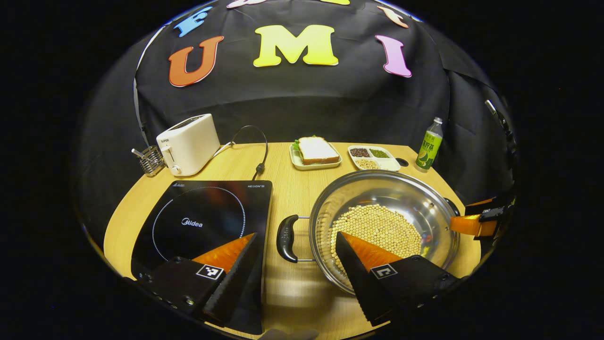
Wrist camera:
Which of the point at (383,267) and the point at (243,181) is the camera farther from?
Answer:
The point at (243,181)
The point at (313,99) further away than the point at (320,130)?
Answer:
No
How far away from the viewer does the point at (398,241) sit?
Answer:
About 19.3 centimeters
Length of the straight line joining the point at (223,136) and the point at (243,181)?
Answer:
About 41.7 centimeters
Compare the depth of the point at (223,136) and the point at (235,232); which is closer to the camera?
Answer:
The point at (235,232)
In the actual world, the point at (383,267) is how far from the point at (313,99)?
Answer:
About 60.6 centimeters
